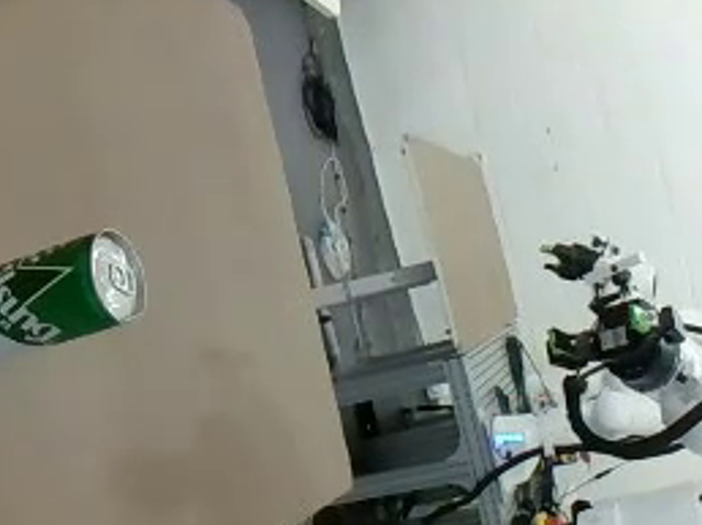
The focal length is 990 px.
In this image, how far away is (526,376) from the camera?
10.535 feet

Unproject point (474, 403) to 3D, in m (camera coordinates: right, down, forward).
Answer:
(0.323, 0.363, 2.519)

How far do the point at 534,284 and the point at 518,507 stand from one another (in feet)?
6.278

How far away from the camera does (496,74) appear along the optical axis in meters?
4.552

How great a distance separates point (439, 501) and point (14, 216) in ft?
7.468

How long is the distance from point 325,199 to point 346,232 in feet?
0.702

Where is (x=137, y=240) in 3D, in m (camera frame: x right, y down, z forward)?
(-0.175, -0.020, 0.797)

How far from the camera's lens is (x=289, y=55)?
4.229m

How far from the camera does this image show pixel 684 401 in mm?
1131

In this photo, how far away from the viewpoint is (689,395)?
1.132 metres

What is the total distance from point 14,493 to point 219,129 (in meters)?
0.530

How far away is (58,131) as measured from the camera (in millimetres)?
722

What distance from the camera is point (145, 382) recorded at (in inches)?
29.90

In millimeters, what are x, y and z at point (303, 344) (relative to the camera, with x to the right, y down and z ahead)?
(-53, 91, 1102)

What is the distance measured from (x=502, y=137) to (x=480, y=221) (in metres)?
1.406

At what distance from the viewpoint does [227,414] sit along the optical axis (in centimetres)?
88.2

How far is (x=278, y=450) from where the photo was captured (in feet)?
3.180

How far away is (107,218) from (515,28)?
401.5 cm
